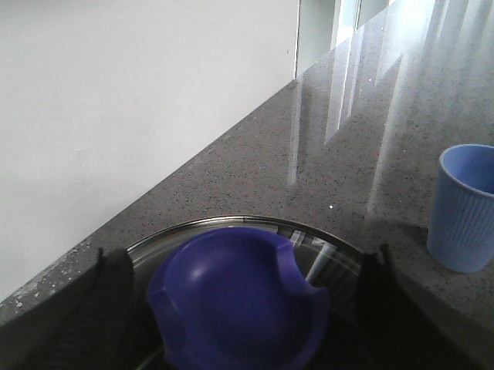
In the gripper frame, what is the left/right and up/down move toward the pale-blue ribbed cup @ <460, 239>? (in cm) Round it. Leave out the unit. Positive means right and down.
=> 20, 11
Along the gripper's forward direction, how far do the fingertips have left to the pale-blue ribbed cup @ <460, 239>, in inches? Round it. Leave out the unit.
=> 8
